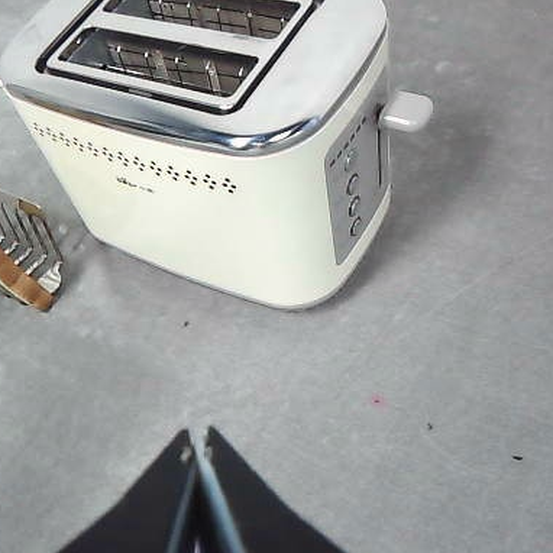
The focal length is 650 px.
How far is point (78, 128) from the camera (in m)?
0.419
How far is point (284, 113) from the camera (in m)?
0.351
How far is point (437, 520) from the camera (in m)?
0.393
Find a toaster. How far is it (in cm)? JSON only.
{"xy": [210, 117], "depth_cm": 36.3}
